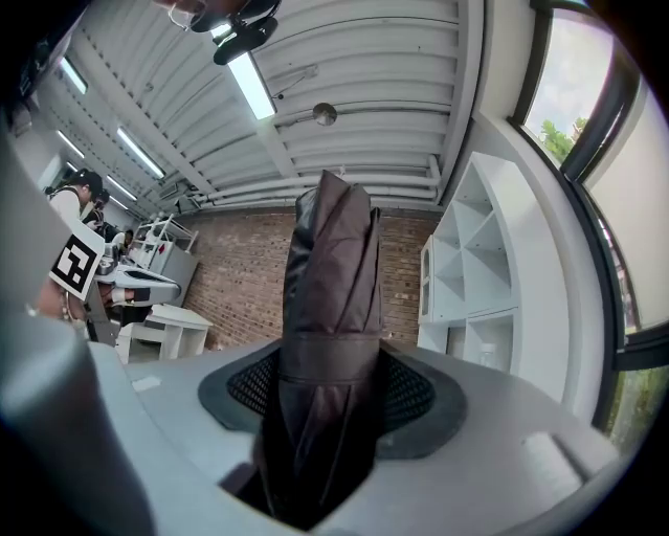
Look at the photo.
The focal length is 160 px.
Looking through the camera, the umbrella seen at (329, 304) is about 0.08 m away.
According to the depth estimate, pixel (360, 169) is 1.61 m from the camera.
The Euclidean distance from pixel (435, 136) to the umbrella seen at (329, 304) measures 1.82 m.
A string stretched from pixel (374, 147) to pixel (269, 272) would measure 1.74 m.
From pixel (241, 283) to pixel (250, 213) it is 1.10 m.
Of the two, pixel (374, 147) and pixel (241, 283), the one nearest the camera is pixel (374, 147).
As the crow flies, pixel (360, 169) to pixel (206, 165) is 2.37 m.
